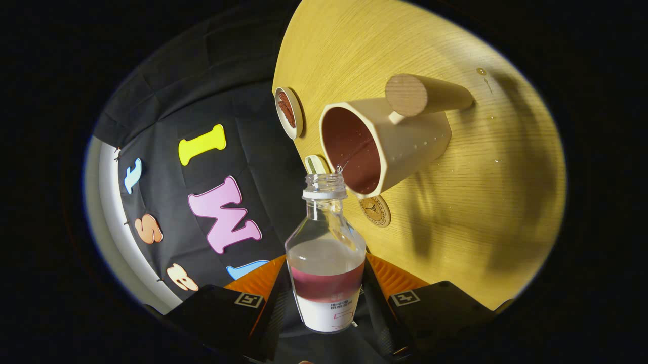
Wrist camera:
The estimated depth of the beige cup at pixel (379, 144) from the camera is 8.0 cm.
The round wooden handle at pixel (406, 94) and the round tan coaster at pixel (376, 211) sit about 28.2 cm from each other.
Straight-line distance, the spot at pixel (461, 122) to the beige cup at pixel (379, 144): 11.8 cm.
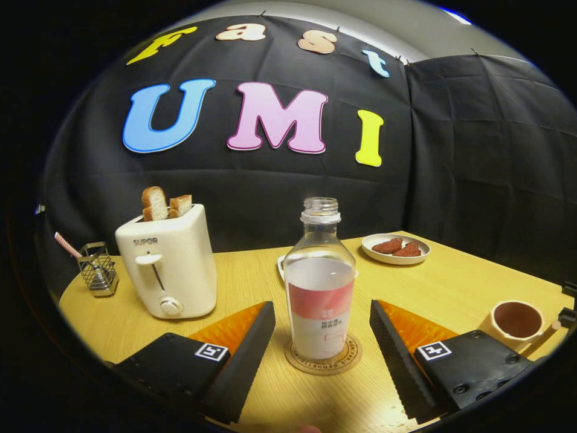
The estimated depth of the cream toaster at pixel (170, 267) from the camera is 19.9 cm.
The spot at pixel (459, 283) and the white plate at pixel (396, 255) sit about 18.5 cm from each other.
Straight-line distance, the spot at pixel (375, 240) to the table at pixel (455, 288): 30.5 cm.
